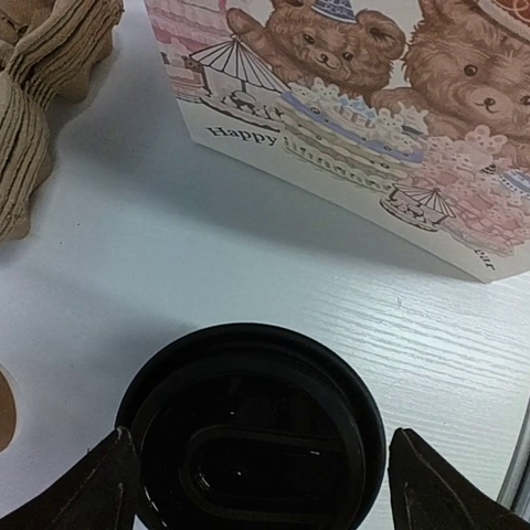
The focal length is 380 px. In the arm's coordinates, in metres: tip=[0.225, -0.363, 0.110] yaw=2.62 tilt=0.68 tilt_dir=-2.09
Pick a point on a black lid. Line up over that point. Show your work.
Black lid: at (255, 425)
Where the gripper would land: (266, 438)
Error right in the picture ~ -0.003 m
Error up in the picture ~ 0.004 m
Picture right, in the arm's axes = (cos(yaw), sin(yaw)) = (cos(2.62), sin(2.62)) = (-0.867, 0.498)
Picture up, in the arm's axes = (-sin(yaw), cos(yaw)) = (-0.498, -0.867)
Move = error right * picture right + error up * picture up = -0.003 * (-0.867, 0.498) + 0.004 * (-0.498, -0.867) = (0.001, -0.005) m
Target = tip + move = (0.225, -0.363) + (0.001, -0.005) = (0.226, -0.368) m
Length of the move = sqrt(0.001**2 + (-0.005)**2) = 0.005 m
Lined up to begin with (within 0.02 m)? 0.005 < 0.02, so yes
